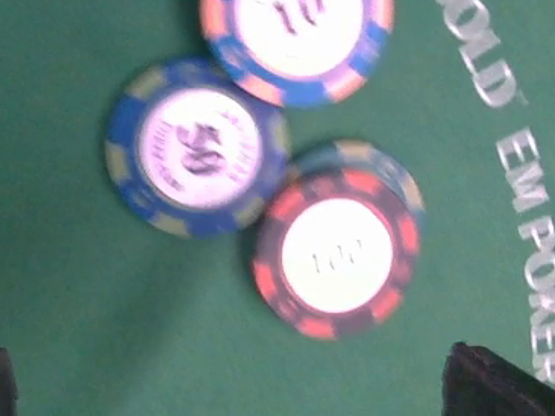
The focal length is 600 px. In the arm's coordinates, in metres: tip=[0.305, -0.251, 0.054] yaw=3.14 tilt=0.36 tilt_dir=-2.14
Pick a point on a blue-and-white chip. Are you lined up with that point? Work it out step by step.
Blue-and-white chip: at (197, 152)
Spot straight below the gripper: (190, 289)
Gap right in the image ~ 0.001 m
Gap up in the image ~ 0.033 m
Image right, in the arm's axes = (cos(yaw), sin(yaw)) = (cos(3.14), sin(3.14)) = (-1.000, 0.002)
Image up, in the arm's axes = (-sin(yaw), cos(yaw)) = (-0.002, -1.000)
Move = gap right * image right + gap up * image up = 0.001 * (-1.000, 0.002) + 0.033 * (-0.002, -1.000) = (-0.001, -0.033) m
New position = tip + move = (0.305, -0.251) + (-0.001, -0.033) = (0.304, -0.284) m
Length of the move = sqrt((-0.001)**2 + (-0.033)**2) = 0.033 m
Lined up (within 0.02 m)? 0.033 >= 0.02, so no
